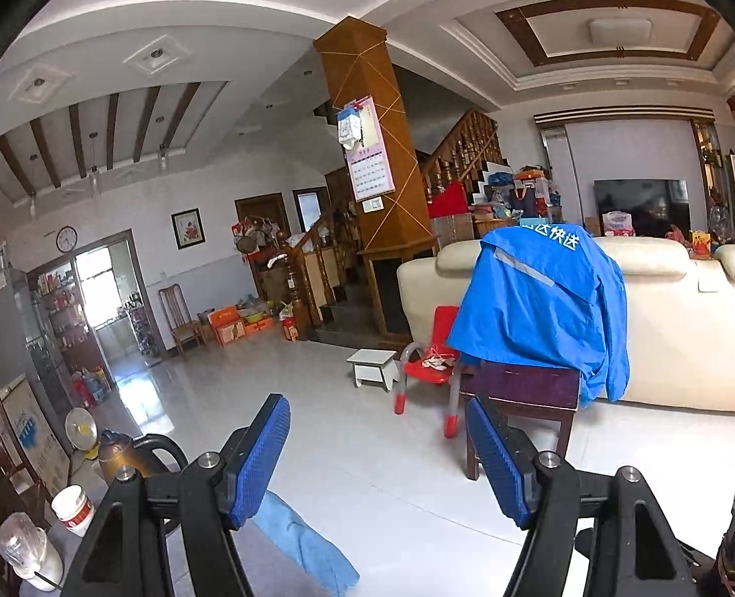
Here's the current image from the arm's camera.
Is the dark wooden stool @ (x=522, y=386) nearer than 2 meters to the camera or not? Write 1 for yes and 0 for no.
1

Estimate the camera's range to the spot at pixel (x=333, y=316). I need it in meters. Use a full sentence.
The distance between the lens and the spot at pixel (x=333, y=316) is 3.35 meters.

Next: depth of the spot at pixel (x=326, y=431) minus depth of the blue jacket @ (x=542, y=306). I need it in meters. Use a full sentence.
The range offset of the spot at pixel (x=326, y=431) beyond the blue jacket @ (x=542, y=306) is 0.64 meters.

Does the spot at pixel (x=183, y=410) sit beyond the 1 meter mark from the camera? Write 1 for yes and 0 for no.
1

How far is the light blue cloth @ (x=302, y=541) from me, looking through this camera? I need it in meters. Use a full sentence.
The range from the camera to the light blue cloth @ (x=302, y=541) is 0.38 meters.

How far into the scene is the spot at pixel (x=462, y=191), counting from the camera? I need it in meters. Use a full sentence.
Relative to the camera, the spot at pixel (x=462, y=191) sits at a depth of 3.10 meters.

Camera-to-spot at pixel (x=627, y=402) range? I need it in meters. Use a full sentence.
The distance from the camera to the spot at pixel (x=627, y=402) is 1.12 meters.

